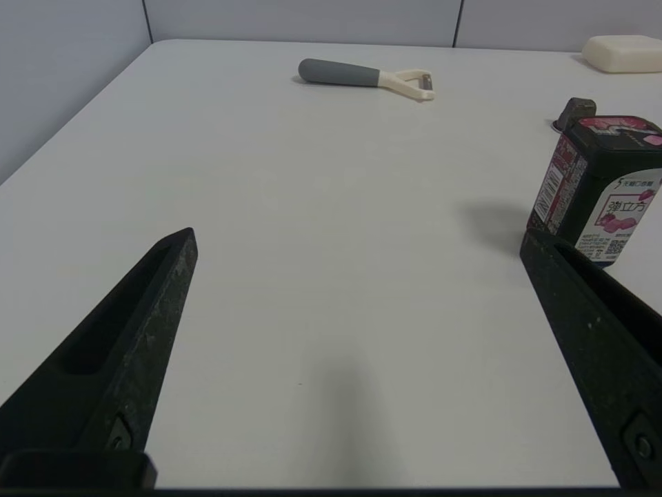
**How much further away from here is the spot at pixel 345,352 than the spot at pixel 163,299 in mm? Reply in plain English.**
The spot at pixel 345,352 is 119 mm farther back.

**What depth would a depth sensor at the camera report for the spot at pixel 51,27 in mm? Reply in plain English.**
About 389 mm from the camera.

**Camera distance of the spot at pixel 576,405 in mm? Reply in plain English.**
Roughly 196 mm from the viewpoint.

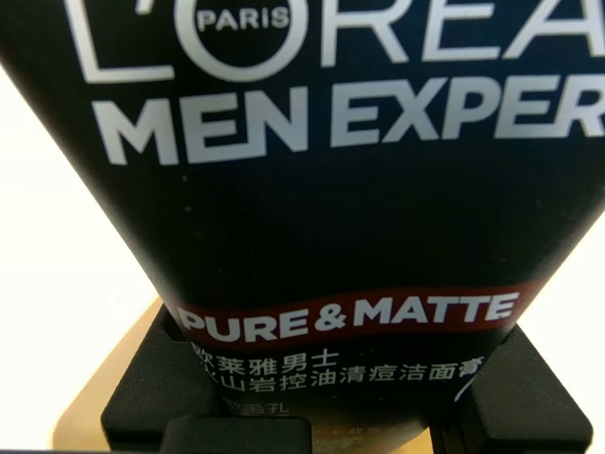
**What depth would a depth sensor at the camera report for the spot at pixel 109,59 in mm? Reply in plain English.**
About 52 mm from the camera.

**Camera distance of the spot at pixel 233,274 in mm? Reply in plain English.**
Roughly 75 mm from the viewpoint.

